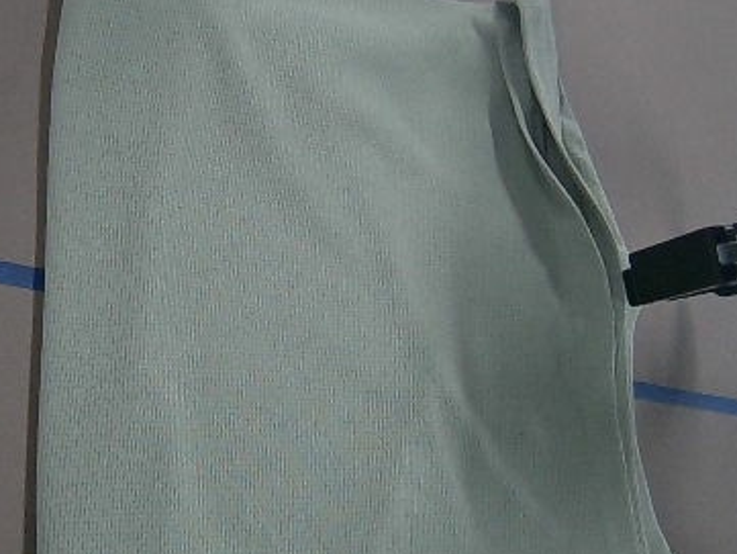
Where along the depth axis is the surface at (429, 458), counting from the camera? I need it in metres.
0.478 metres
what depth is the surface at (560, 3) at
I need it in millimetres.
616 millimetres
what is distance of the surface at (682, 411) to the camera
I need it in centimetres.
58.3 centimetres
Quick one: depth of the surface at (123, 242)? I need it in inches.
16.6 inches
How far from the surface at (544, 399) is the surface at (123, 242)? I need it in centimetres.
24.6 centimetres
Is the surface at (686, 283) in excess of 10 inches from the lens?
yes
